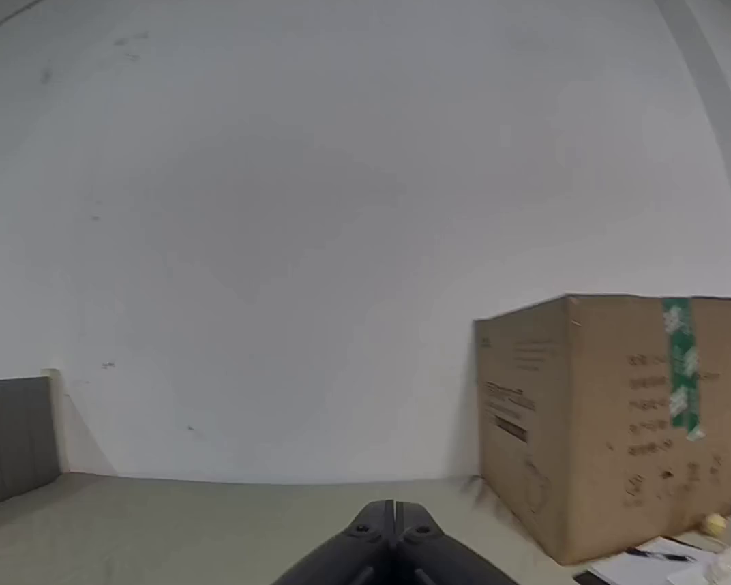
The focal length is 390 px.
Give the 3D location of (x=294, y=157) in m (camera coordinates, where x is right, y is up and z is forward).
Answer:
(-0.246, 0.466, 1.285)

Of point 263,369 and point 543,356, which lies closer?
point 543,356

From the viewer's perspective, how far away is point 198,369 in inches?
46.17

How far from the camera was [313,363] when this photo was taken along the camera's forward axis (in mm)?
1179

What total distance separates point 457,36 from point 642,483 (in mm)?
1662

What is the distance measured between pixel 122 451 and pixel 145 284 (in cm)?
59.0

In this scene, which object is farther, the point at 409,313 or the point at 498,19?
the point at 498,19

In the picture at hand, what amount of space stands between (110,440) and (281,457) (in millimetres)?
651

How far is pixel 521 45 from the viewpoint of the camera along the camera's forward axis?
1386 millimetres

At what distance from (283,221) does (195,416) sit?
2.287 feet

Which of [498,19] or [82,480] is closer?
[82,480]

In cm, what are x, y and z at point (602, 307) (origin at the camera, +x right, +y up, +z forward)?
(41.1, -1.5, 59.3)

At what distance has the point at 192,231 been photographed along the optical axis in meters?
1.243

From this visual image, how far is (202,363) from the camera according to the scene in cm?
117.6

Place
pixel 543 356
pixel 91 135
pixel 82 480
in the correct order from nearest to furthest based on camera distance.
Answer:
pixel 543 356 < pixel 82 480 < pixel 91 135

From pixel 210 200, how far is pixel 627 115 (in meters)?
1.727

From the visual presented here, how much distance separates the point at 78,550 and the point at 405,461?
3.106 feet

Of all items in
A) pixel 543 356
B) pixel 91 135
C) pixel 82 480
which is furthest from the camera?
pixel 91 135

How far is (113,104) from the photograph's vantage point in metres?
1.335

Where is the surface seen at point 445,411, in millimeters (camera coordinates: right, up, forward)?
(251, -371, 1158)

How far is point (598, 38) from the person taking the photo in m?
1.428

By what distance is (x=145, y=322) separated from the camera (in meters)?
1.196

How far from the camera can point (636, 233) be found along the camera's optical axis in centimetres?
125.9
